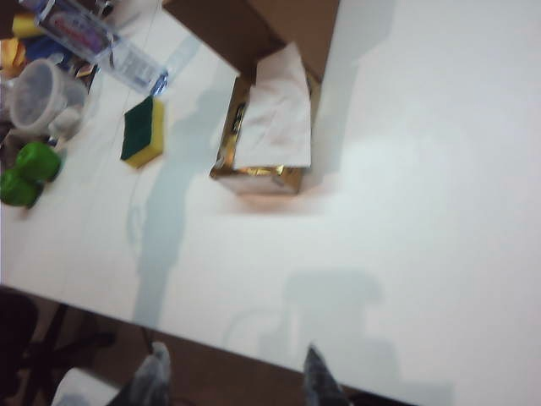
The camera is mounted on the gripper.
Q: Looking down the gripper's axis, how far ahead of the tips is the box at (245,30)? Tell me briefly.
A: Roughly 14.8 inches.
